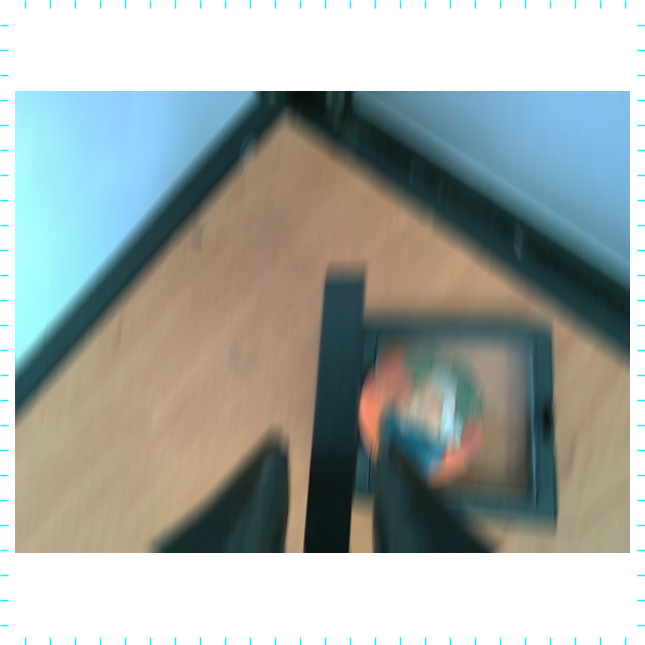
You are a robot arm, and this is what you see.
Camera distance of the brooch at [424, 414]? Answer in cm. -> 14.1cm
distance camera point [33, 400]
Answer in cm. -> 19.8cm
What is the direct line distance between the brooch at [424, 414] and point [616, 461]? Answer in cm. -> 7.0cm
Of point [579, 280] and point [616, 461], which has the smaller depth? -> point [616, 461]
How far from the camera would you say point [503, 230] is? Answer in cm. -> 21.3cm
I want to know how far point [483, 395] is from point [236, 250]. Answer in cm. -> 12.6cm
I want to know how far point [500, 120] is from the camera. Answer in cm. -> 16.9cm
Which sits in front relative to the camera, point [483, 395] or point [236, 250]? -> point [483, 395]
